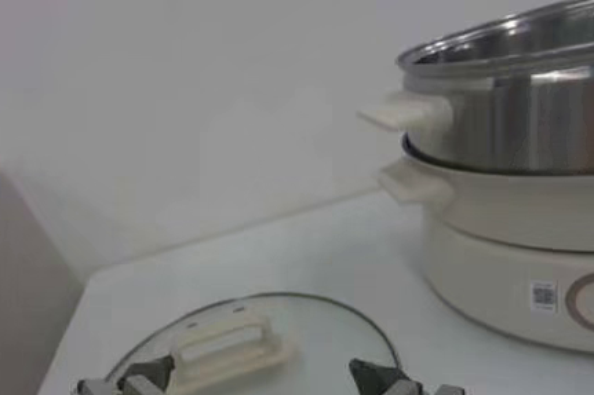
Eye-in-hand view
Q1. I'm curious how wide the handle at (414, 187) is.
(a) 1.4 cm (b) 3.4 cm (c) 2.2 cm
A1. b

